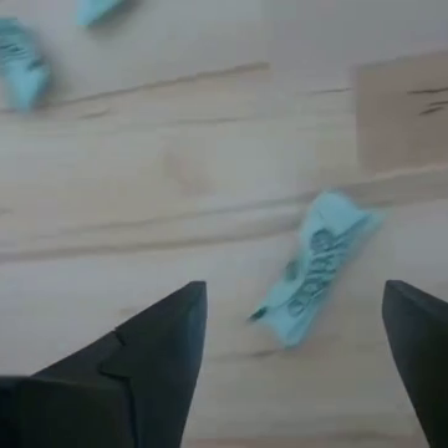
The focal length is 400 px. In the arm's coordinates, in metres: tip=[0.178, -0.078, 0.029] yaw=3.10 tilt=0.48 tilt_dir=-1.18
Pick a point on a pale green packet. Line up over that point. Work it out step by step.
Pale green packet: pixel (337, 228)
Spot straight below the gripper: (308, 285)
Error right in the picture ~ 0.011 m
Error up in the picture ~ 0.021 m
Picture right, in the arm's axes = (cos(yaw), sin(yaw)) = (cos(3.10), sin(3.10)) = (-0.999, 0.042)
Picture up, in the arm's axes = (-sin(yaw), cos(yaw)) = (-0.042, -0.999)
Move = error right * picture right + error up * picture up = 0.011 * (-0.999, 0.042) + 0.021 * (-0.042, -0.999) = (-0.012, -0.021) m
New position = tip + move = (0.178, -0.078) + (-0.012, -0.021) = (0.166, -0.099) m
Length of the move = sqrt((-0.012)**2 + (-0.021)**2) = 0.024 m
Lined up already (within 0.02 m)? 0.024 >= 0.02, so no
